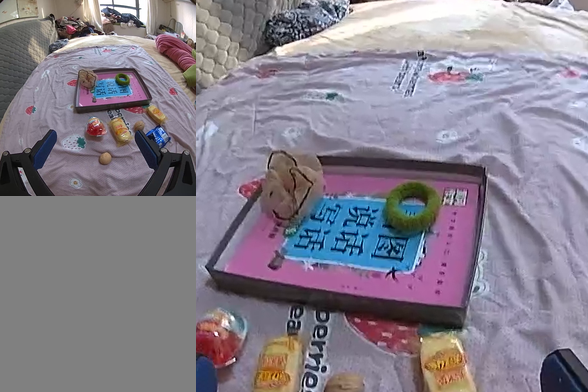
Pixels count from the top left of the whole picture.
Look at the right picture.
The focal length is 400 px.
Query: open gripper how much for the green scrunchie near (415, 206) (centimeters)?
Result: About 6.7 centimeters.
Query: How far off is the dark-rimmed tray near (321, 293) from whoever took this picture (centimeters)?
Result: Depth: 39.8 centimeters.
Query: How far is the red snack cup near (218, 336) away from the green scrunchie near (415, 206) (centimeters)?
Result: I'd say 28.8 centimeters.
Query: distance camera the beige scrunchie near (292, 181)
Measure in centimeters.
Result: 52.1 centimeters, roughly.
